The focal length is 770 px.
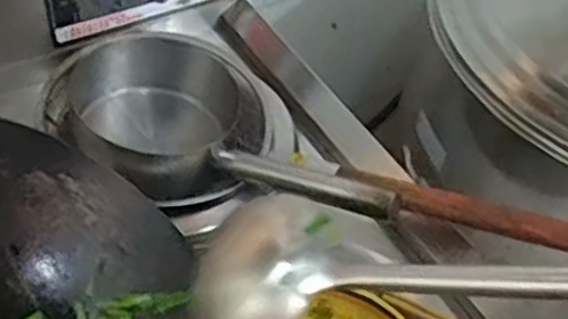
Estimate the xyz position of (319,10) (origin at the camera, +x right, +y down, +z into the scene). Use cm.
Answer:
(5.7, -23.8, 123.9)

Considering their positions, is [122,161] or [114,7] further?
[114,7]

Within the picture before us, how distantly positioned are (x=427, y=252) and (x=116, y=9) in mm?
473

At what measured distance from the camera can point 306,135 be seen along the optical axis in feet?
3.042

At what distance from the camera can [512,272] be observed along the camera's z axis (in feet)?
1.460

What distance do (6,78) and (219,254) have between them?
1.819 ft

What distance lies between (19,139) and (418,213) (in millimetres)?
379

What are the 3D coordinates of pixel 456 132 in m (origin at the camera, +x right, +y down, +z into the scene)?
(0.224, -0.035, 0.998)

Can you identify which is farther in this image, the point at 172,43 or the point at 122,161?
the point at 172,43

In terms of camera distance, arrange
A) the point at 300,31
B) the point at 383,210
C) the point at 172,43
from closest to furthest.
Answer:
the point at 383,210
the point at 172,43
the point at 300,31

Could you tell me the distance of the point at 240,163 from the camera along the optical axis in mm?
806

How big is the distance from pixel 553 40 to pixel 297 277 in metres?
0.525

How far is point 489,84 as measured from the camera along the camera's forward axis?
851 mm

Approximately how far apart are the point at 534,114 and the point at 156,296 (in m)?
0.440

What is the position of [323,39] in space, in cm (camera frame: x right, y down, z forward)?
(6.4, -19.6, 126.3)

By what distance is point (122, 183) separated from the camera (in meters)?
0.658

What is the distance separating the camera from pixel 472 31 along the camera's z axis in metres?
0.908

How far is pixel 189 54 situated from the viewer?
3.032 ft

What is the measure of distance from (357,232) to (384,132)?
0.870 ft

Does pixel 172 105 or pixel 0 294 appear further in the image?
pixel 172 105

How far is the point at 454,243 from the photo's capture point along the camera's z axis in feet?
2.517

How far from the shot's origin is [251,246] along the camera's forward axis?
526mm

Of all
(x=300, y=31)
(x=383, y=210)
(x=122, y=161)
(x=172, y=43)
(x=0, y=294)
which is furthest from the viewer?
(x=300, y=31)
